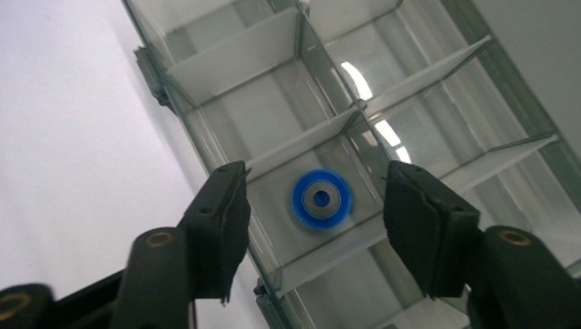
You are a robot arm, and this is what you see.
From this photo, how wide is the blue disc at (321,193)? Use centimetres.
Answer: That'd be about 2.9 cm.
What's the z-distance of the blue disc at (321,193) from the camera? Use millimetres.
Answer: Approximately 149 mm.
